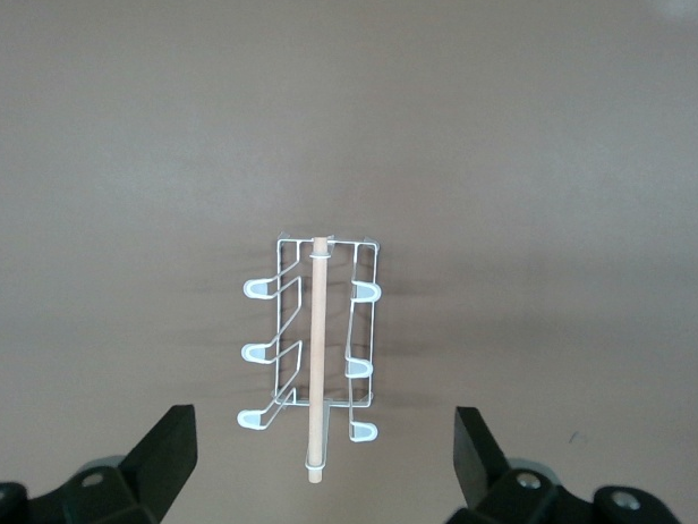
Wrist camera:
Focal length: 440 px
[INFO] the cup holder located at column 359, row 368–point column 255, row 489 distance: 32.1 cm
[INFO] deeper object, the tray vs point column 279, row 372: can't see any tray
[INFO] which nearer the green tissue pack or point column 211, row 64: not in view
